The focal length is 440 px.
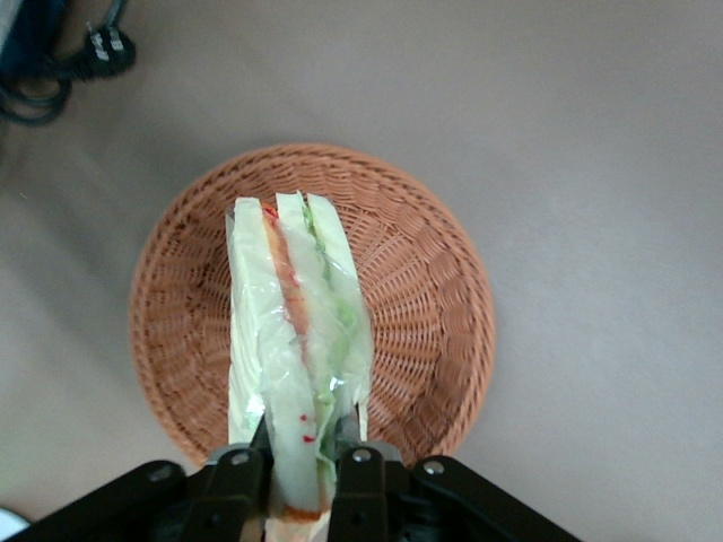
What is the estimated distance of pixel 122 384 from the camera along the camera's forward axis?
0.43m

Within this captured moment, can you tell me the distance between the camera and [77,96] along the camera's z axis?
1.322 feet

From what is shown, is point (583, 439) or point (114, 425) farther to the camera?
point (114, 425)

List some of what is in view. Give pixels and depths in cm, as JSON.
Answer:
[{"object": "wrapped triangular sandwich", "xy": [296, 339], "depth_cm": 13.3}]

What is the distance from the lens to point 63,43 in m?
0.40

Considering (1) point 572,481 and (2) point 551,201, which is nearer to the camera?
(2) point 551,201

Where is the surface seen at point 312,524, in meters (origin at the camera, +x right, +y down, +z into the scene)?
(-0.014, 0.067, 0.118)

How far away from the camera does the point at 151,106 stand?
1.296 feet

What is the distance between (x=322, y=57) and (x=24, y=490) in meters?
0.53

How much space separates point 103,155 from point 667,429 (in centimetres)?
55.9

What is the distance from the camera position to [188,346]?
15.46 inches

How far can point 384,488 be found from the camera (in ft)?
0.34

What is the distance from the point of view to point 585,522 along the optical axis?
0.39 m

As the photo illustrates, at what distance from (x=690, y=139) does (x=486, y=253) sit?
0.18m

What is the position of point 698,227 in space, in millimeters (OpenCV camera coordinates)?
(268, -40, 349)

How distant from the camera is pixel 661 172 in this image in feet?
1.14

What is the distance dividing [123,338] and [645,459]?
0.49m

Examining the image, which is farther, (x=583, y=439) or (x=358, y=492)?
(x=583, y=439)
